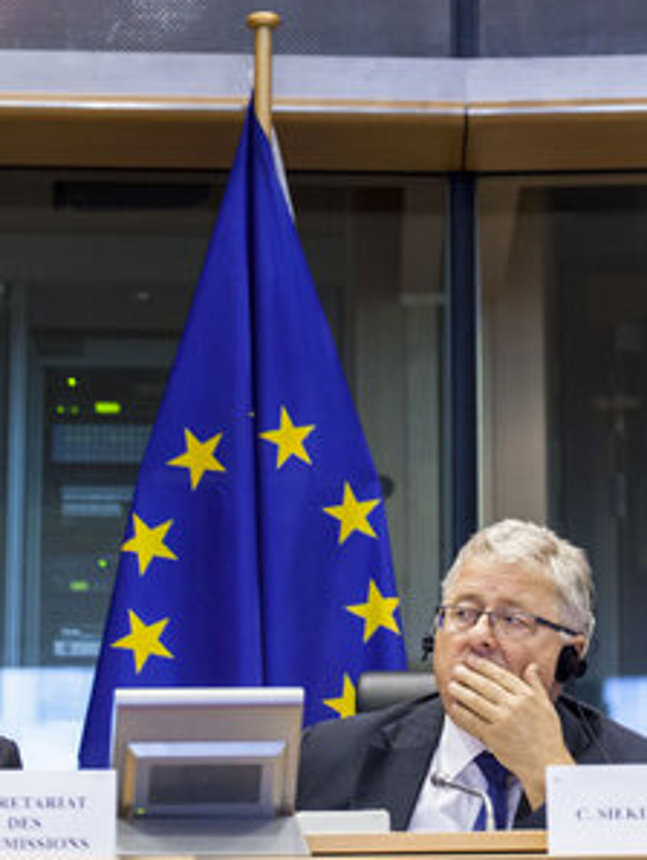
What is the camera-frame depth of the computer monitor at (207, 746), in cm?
466.2
